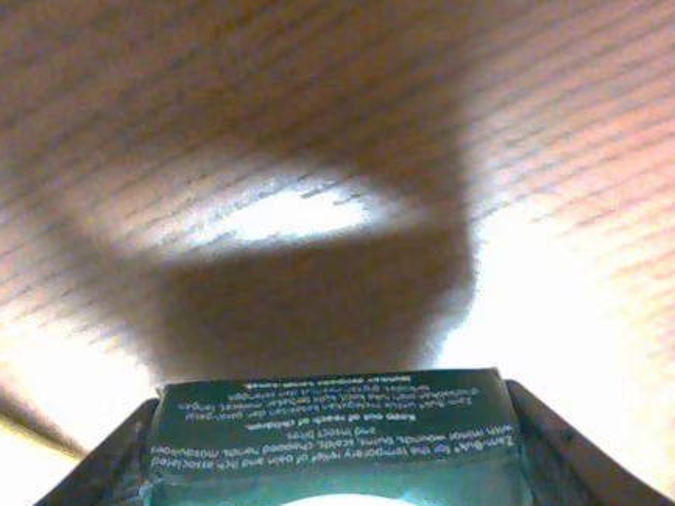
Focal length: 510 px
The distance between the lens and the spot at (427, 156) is 8.0 centimetres.
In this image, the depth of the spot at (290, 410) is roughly 7.4 centimetres.
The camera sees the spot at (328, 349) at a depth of 10.0 centimetres.
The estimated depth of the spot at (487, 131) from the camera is 7.9 centimetres.
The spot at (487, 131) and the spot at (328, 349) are 5.0 centimetres apart.
